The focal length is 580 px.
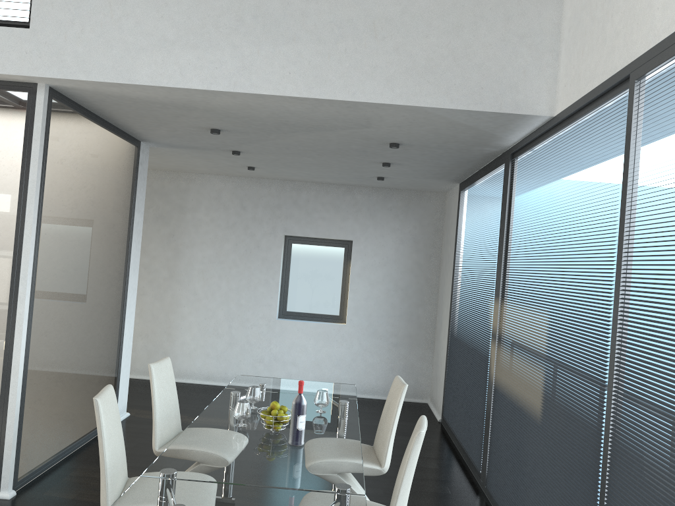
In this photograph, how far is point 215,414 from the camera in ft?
11.3

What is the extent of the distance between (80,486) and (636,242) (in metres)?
3.80

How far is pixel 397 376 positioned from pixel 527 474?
99cm

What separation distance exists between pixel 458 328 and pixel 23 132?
429 cm

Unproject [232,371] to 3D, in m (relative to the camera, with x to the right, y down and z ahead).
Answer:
(-1.35, 1.52, 7.52)

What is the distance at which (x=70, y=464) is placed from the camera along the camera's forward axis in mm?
4433

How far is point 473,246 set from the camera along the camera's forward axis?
18.7ft

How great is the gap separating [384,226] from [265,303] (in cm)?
183

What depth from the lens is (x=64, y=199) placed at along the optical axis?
4231 mm

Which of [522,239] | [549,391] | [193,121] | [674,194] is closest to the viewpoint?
[674,194]

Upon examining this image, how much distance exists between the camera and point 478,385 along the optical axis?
16.4ft

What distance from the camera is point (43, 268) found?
13.2 feet

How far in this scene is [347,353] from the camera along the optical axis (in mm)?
7506

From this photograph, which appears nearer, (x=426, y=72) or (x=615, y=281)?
(x=615, y=281)

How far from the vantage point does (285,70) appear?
3661 millimetres

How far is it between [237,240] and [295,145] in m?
2.62

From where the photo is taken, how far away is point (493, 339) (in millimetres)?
4637

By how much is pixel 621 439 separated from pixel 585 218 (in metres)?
1.16

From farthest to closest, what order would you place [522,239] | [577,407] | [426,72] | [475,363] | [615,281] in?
[475,363]
[522,239]
[426,72]
[577,407]
[615,281]

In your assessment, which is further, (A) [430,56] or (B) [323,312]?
(B) [323,312]

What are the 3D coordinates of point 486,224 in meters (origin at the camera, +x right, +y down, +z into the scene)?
(1.34, -0.25, 5.26)

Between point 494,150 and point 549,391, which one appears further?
point 494,150

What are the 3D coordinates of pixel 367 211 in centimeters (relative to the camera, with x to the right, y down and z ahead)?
(39, -53, 754)
